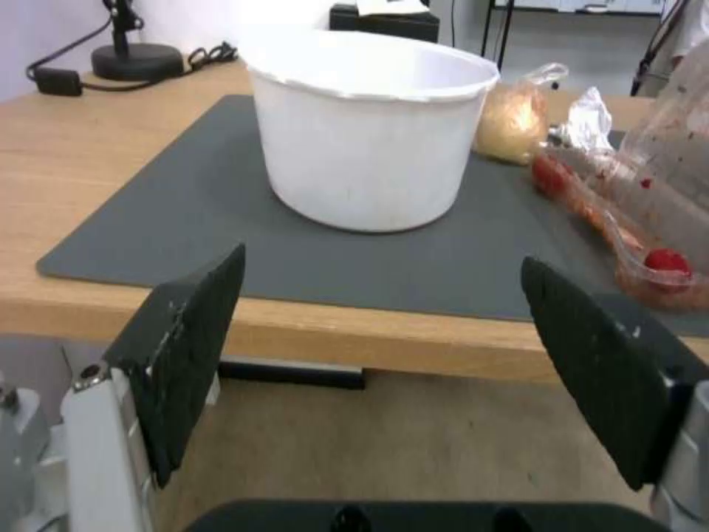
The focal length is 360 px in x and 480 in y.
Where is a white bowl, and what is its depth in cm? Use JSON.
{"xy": [368, 125], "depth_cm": 25.9}
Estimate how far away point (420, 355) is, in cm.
23.6
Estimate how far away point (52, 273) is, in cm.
25.1
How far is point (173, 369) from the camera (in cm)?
8.3
